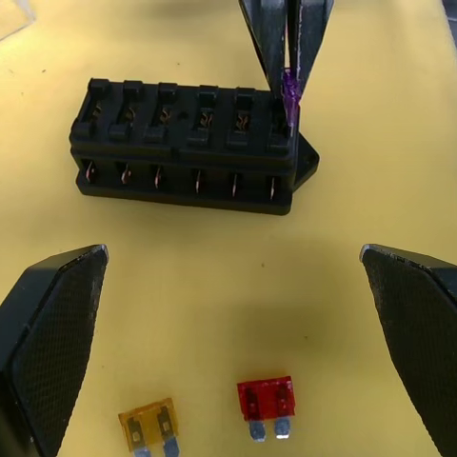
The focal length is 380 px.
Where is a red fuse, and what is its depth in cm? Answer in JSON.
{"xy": [266, 396], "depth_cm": 12.3}
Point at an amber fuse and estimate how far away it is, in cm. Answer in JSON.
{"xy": [148, 423], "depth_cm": 12.3}
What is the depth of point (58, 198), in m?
0.168
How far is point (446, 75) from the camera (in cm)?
18.8
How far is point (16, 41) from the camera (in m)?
0.213
